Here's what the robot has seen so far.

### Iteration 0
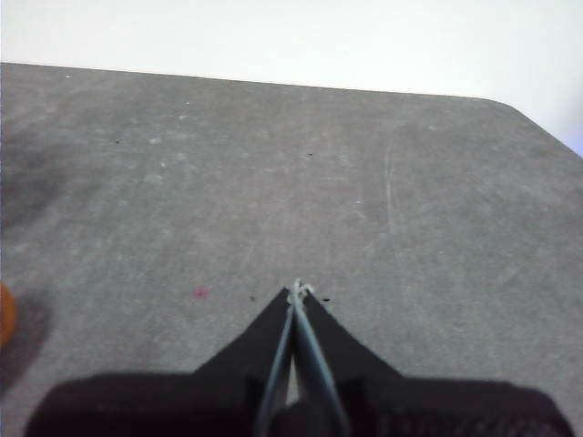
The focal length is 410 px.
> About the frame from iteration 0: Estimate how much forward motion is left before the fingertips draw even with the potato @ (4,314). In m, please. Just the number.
0.080

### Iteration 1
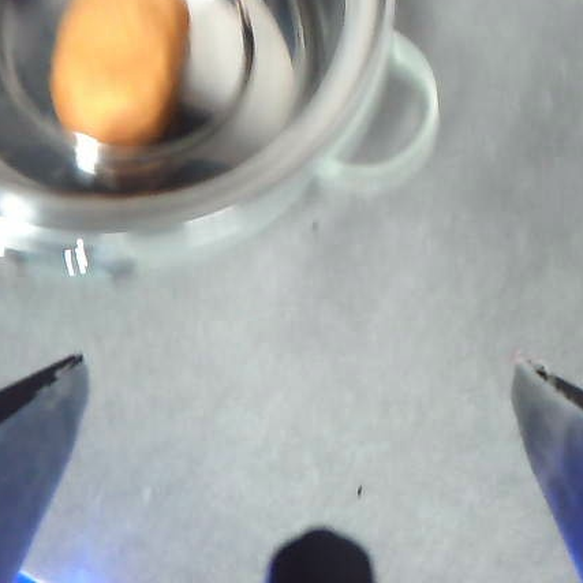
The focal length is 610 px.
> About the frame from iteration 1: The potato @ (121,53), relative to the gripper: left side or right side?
left
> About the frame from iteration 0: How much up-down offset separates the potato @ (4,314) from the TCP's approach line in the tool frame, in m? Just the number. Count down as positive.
0.062
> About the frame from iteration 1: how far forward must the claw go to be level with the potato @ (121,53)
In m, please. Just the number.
0.193
